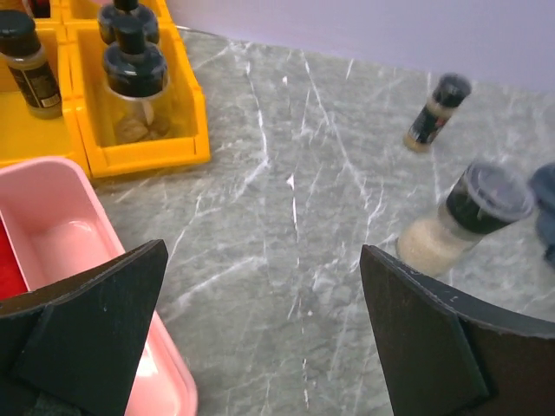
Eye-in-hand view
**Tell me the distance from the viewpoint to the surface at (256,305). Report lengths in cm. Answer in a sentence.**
From the lens, the surface at (256,305) is about 32.5 cm away.

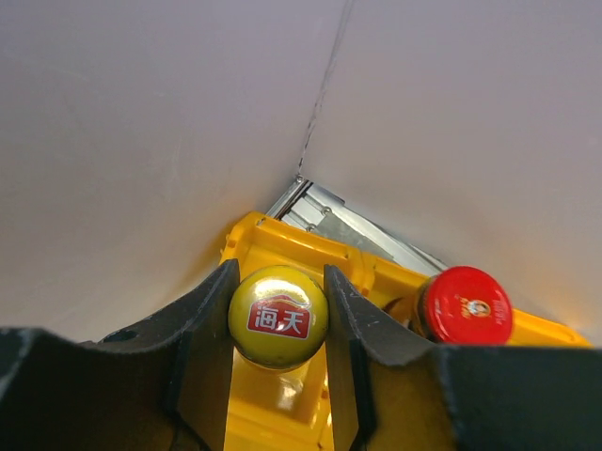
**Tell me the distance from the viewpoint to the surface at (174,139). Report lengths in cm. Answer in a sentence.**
From the lens, the surface at (174,139) is about 17.2 cm away.

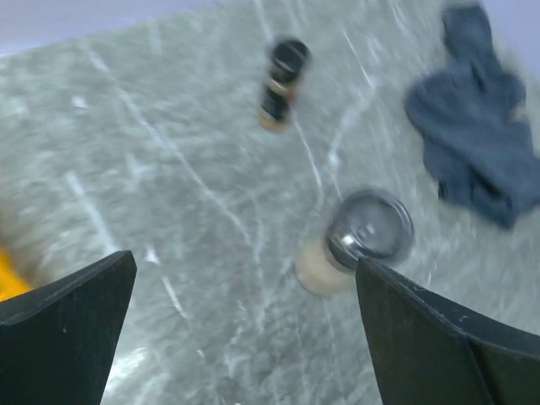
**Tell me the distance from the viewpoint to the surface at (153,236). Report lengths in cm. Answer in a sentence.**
From the lens, the surface at (153,236) is about 38.4 cm away.

